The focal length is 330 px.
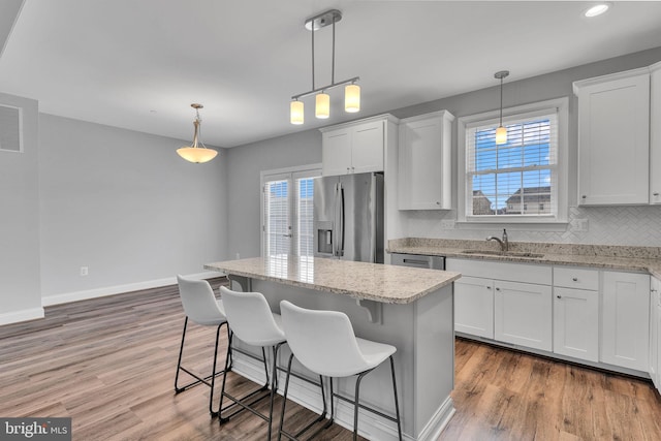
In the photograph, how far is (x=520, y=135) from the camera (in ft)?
11.4

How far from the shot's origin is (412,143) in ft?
12.8

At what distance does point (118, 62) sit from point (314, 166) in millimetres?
2886

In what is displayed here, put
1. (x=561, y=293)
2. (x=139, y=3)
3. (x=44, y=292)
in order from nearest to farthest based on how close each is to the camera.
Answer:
(x=139, y=3) < (x=561, y=293) < (x=44, y=292)

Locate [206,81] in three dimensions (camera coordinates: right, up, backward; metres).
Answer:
(-1.29, 1.44, -3.42)

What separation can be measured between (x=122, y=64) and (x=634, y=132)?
4.45 meters

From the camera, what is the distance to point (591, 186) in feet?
9.41

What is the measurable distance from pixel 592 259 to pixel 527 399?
4.40 ft

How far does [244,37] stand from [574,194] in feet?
10.8

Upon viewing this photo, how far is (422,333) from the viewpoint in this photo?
1.79 meters

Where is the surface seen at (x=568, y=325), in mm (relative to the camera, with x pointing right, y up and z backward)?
(1976, -875, -2744)

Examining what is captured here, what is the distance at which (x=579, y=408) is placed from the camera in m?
2.18

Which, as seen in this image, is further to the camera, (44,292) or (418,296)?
(44,292)

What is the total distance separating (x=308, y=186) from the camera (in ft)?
17.8

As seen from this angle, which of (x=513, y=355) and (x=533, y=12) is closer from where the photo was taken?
(x=533, y=12)

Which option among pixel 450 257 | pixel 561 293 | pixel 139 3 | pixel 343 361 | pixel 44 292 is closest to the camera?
pixel 343 361

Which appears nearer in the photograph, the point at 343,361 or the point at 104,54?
the point at 343,361

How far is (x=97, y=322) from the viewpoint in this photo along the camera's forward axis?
393 cm

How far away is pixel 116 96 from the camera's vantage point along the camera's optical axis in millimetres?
3850

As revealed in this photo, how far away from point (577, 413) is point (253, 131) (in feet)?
17.0

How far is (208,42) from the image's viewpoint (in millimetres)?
2682

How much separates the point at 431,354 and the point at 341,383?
596 millimetres

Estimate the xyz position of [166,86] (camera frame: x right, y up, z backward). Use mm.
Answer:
(-1758, 1442, -3551)
